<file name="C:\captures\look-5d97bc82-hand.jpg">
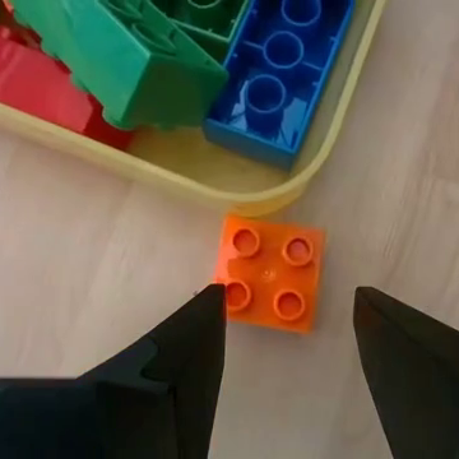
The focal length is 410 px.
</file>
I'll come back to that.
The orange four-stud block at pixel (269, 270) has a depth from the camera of 121 mm.
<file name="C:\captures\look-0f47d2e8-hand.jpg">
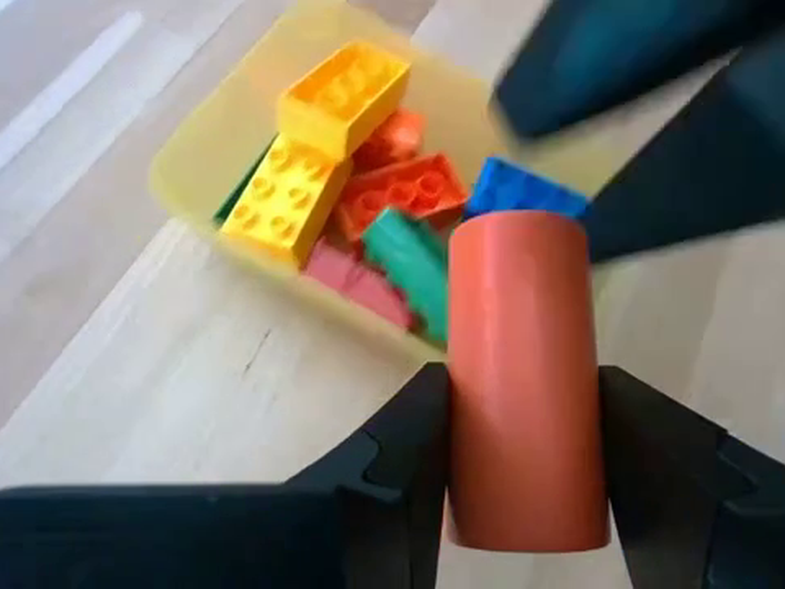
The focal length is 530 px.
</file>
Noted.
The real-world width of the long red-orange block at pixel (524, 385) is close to 26 mm.
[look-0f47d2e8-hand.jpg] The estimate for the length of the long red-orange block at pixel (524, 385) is 59 mm.
